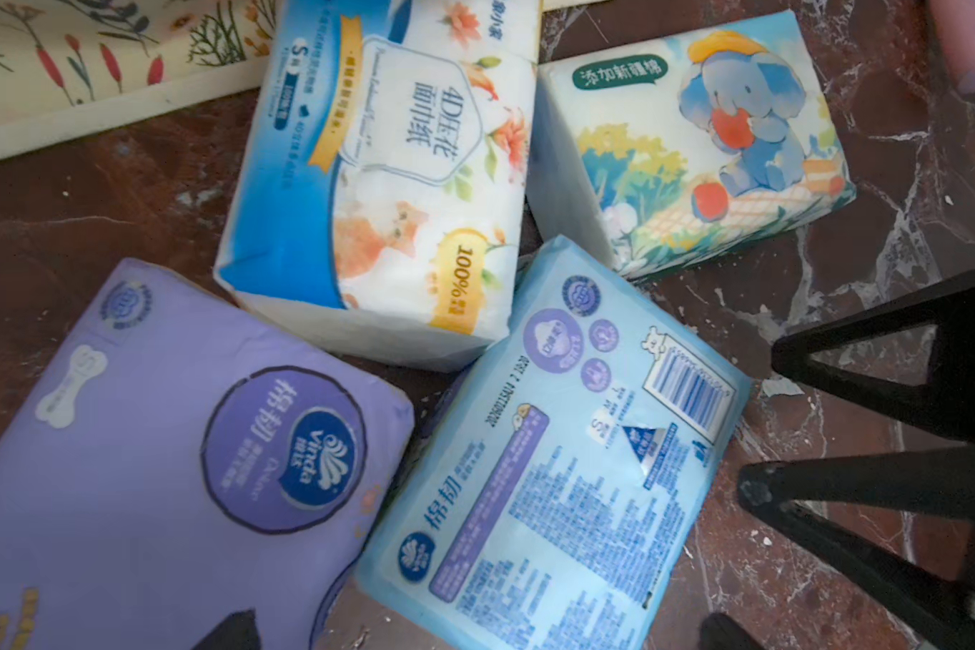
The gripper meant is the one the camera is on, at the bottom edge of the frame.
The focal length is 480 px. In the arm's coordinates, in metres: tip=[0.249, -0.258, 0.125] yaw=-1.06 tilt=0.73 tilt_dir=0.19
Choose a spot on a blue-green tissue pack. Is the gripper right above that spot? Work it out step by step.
Blue-green tissue pack: at (555, 480)
Where the gripper would land: (435, 584)
Gap right in the picture ≈ 0.040 m
Gap up in the picture ≈ 0.029 m
Picture right, in the arm's axes = (cos(yaw), sin(yaw)) = (cos(-1.06), sin(-1.06)) = (0.489, -0.872)
Picture up, in the arm's axes = (-sin(yaw), cos(yaw)) = (0.872, 0.489)
Move = gap right · picture right + gap up · picture up = 0.040 · (0.489, -0.872) + 0.029 · (0.872, 0.489) = (0.045, -0.021) m
New position = tip + move = (0.249, -0.258) + (0.045, -0.021) = (0.294, -0.279) m
Length of the move = √(0.045² + (-0.021)²) = 0.050 m
Lined up (within 0.02 m)? 0.050 ≥ 0.02, so no
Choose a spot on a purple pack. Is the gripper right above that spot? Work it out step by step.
Purple pack: at (155, 530)
Where the gripper would land: (435, 584)
Gap right in the picture ≈ -0.078 m
Gap up in the picture ≈ 0.017 m
Picture right, in the arm's axes = (cos(yaw), sin(yaw)) = (cos(-1.06), sin(-1.06)) = (0.489, -0.872)
Picture up, in the arm's axes = (-sin(yaw), cos(yaw)) = (0.872, 0.489)
Move = gap right · picture right + gap up · picture up = -0.078 · (0.489, -0.872) + 0.017 · (0.872, 0.489) = (-0.023, 0.076) m
New position = tip + move = (0.249, -0.258) + (-0.023, 0.076) = (0.226, -0.182) m
Length of the move = √((-0.023)² + 0.076²) = 0.079 m
Lined up (within 0.02 m)? 0.079 ≥ 0.02, so no
